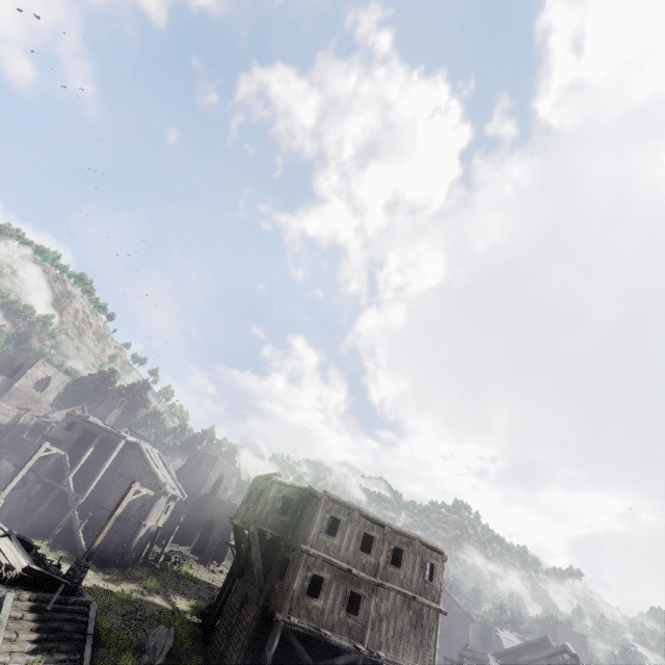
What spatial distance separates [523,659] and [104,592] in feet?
100

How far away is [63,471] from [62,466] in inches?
28.6

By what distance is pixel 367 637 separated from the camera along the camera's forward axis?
655 inches

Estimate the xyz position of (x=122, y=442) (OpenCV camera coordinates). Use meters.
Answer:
(-19.88, 10.36, 31.42)

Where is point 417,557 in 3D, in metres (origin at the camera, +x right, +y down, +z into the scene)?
(5.00, 13.29, 19.64)

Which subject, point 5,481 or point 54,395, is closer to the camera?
point 5,481

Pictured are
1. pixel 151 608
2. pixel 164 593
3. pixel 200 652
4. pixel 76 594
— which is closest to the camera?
pixel 76 594

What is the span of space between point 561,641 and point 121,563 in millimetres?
70694

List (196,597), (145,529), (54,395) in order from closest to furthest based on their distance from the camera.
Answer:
1. (196,597)
2. (145,529)
3. (54,395)

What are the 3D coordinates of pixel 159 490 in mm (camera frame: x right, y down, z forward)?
(-16130, 14773, 31000)

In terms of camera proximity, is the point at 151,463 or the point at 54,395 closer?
the point at 151,463

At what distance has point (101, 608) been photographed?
19.8m

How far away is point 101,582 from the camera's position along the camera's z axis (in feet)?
77.8

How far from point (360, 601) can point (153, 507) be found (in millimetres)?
22037

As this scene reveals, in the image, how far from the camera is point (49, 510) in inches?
1166

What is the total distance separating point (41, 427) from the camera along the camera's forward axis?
151 ft

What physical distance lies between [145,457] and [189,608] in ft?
44.6

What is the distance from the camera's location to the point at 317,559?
17.1 m

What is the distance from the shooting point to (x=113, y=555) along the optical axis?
92.3ft

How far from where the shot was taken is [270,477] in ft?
67.1

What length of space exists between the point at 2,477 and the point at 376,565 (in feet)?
138

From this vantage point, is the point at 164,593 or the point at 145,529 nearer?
the point at 164,593

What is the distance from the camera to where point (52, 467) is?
98.9ft
